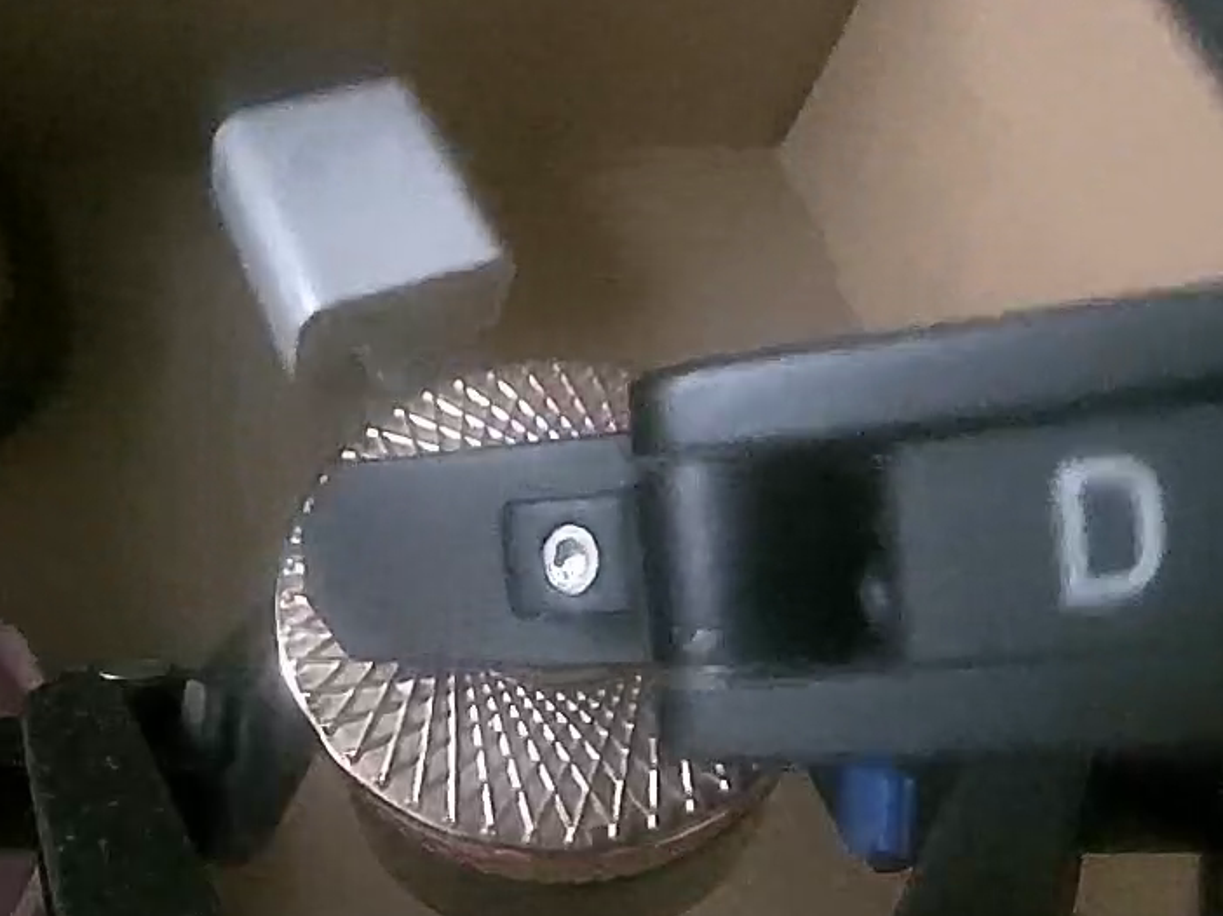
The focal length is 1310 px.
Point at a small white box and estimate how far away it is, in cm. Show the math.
Position in the image: (349, 215)
Edge pixels: (247, 279), (467, 187)
Apparent span = √((467 - 247)² + (279 - 187)²) = 238 px
Actual span ≈ 4.4 cm
Distance from the camera = focal length · actual span / apparent span = 1310 · 4.4 / 238 = 24.2 cm
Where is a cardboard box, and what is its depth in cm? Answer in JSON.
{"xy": [776, 40], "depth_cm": 27.5}
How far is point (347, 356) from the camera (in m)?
0.236
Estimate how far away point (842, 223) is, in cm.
28.6
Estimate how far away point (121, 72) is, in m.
0.231
